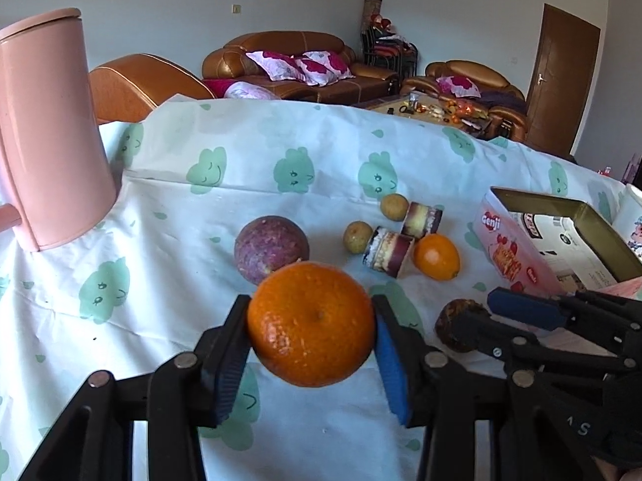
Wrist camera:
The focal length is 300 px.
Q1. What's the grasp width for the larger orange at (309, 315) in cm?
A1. 4.3

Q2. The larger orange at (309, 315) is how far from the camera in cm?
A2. 9.4

